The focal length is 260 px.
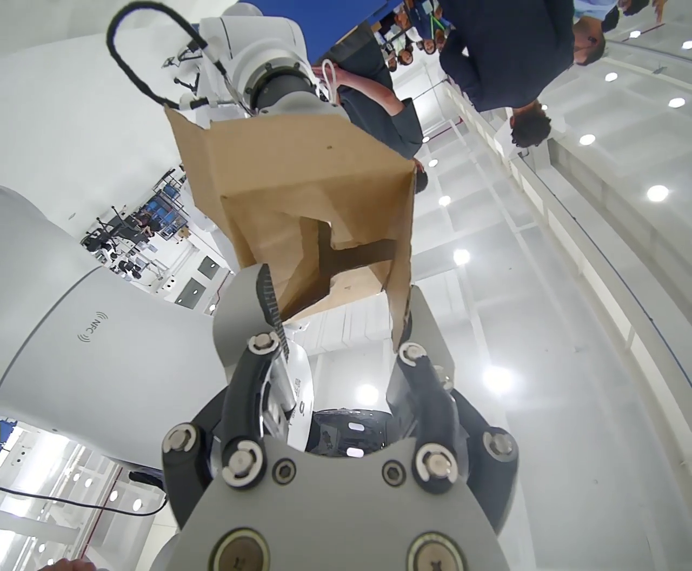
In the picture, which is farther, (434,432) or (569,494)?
(569,494)

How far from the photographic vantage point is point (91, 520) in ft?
14.088

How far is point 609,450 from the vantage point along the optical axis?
3341 millimetres

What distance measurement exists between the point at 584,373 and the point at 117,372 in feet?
18.533

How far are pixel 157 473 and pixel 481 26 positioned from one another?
170.4 cm

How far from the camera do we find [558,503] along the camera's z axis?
335.9 cm

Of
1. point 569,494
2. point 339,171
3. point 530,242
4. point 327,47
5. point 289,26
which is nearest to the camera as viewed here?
point 339,171

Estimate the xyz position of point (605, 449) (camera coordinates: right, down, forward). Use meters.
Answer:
(3.904, 2.285, 3.373)

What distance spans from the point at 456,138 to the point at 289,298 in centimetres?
873.0

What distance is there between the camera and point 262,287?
10.3 cm

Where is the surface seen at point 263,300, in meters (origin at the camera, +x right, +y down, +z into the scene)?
(-0.028, 0.003, 0.100)

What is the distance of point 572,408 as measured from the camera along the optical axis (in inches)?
150.36

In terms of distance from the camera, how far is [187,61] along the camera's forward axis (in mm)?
2342

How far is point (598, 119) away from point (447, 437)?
6745 mm

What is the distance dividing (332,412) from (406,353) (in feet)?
1.892

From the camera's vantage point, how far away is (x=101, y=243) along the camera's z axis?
4.937 metres

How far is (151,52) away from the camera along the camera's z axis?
1.840 metres

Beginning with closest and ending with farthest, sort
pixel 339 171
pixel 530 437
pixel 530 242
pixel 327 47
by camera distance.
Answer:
pixel 339 171, pixel 327 47, pixel 530 437, pixel 530 242

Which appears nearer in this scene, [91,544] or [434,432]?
[434,432]

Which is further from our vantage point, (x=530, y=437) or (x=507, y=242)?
(x=507, y=242)

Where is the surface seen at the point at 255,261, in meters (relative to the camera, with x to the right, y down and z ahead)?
(-0.036, -0.013, 0.113)

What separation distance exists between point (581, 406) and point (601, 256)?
7.811 feet

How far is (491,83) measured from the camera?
109.8 centimetres
